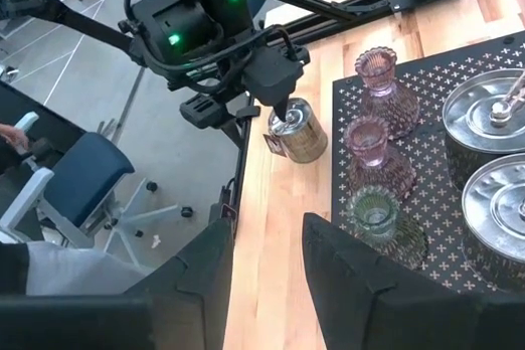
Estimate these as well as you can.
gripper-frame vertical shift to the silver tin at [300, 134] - Down: 0.069 metres
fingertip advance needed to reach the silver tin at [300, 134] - 0.410 metres
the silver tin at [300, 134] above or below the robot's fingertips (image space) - Above
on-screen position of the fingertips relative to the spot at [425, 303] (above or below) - Above
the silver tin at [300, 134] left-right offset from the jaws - Right: 0.087 metres
